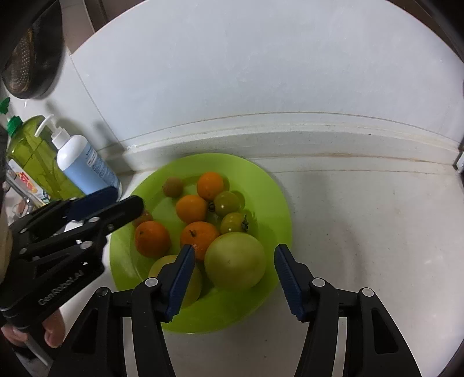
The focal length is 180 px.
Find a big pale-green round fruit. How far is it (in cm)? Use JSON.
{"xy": [235, 261], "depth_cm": 11.8}
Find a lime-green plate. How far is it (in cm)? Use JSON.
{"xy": [270, 186], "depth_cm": 19.4}
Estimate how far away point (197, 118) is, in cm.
21.9
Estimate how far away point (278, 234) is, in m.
0.164
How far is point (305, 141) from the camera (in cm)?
21.8
